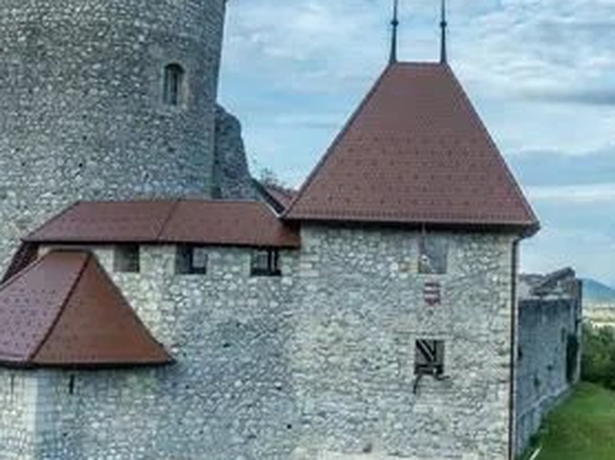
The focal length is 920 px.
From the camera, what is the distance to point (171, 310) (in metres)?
16.9

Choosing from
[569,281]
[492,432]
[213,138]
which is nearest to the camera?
[492,432]

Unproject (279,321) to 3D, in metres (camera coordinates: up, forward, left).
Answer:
(-1.71, 17.05, 0.52)

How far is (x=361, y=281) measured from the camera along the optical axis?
1684cm

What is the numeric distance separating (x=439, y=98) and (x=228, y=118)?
6.49 metres

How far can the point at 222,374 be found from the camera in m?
16.9

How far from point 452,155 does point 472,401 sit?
4527 millimetres

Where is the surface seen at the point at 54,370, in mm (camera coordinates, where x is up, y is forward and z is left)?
(-2403, 15613, 4332)

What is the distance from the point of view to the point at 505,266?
16678 mm

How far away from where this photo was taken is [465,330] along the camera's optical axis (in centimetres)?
1658

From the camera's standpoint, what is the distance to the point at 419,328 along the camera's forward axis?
16.7 m

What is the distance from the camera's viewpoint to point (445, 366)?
16576mm

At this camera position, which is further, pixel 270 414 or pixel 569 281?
pixel 569 281

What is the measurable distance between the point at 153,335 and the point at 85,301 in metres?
1.39

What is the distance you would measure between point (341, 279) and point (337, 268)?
0.72 ft

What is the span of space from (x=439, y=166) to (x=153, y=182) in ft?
20.8

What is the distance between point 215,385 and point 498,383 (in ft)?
16.9

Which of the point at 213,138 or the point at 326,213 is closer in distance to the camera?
the point at 326,213

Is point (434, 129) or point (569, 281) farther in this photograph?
point (569, 281)

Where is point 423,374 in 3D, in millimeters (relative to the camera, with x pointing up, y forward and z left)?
(-2634, 16635, -2109)

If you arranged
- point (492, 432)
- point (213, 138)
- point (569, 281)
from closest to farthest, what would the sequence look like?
point (492, 432) → point (213, 138) → point (569, 281)

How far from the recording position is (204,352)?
16874 millimetres

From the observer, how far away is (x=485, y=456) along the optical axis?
53.8 feet
